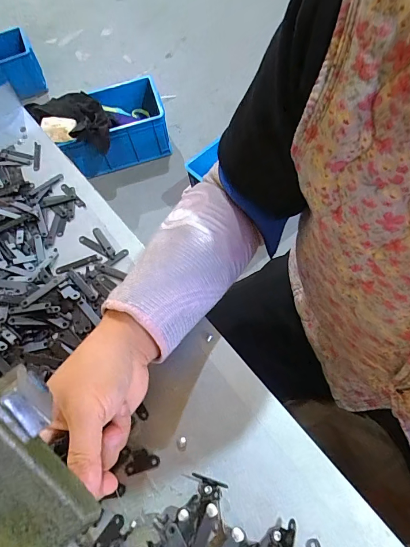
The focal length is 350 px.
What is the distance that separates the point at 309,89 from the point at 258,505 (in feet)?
0.999

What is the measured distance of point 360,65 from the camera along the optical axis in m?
0.198

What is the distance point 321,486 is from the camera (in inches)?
10.84

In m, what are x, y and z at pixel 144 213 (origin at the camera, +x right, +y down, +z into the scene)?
(-0.268, -0.268, 1.550)

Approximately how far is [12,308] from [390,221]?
0.350m

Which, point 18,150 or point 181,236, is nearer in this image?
point 181,236

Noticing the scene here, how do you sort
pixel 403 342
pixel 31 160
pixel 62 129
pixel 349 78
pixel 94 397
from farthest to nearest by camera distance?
pixel 62 129 > pixel 31 160 > pixel 403 342 > pixel 94 397 > pixel 349 78

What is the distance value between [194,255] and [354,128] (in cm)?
16.0

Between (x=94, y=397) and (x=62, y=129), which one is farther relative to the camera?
(x=62, y=129)

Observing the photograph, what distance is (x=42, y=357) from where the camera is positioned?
332 mm

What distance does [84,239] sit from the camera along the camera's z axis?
1.360 feet

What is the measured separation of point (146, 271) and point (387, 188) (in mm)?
190

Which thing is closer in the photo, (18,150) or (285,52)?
(285,52)

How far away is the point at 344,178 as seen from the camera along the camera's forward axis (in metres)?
0.226

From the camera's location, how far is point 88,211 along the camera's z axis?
17.20 inches

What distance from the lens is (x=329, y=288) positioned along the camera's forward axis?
308 mm

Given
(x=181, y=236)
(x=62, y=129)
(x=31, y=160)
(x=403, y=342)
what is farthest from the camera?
(x=62, y=129)

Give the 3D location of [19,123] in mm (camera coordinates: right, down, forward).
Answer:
(-284, -230, 533)

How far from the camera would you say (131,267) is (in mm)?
383

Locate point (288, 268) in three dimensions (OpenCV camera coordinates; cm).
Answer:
(12.1, -0.7, 50.0)

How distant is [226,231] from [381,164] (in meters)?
0.154

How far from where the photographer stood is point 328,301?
0.322 m

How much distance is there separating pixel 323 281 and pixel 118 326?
182mm
